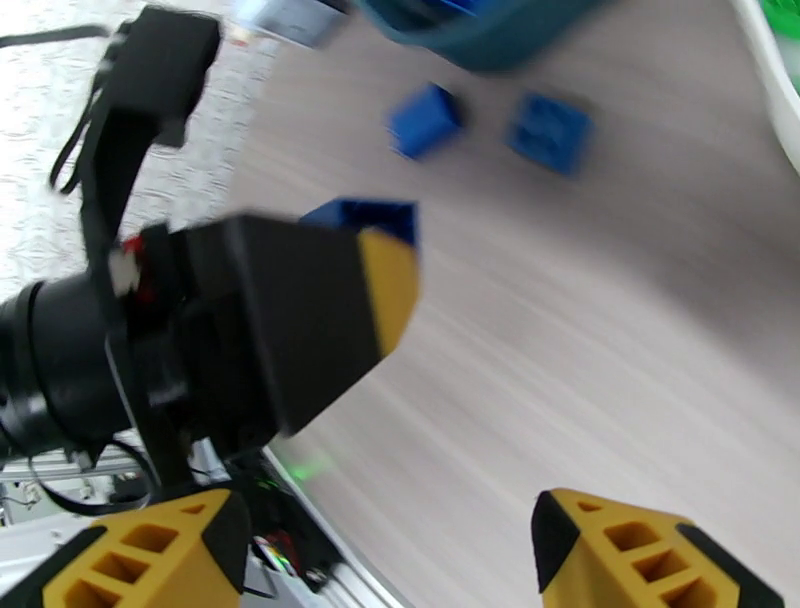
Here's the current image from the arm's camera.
Question: how far do I still have to push forward to be even with the held lego at pixel (365, 215)
Answer: 8.7 cm

Question: Determine if the held lego at pixel (365, 215) is positioned left of the end effector.
Answer: yes

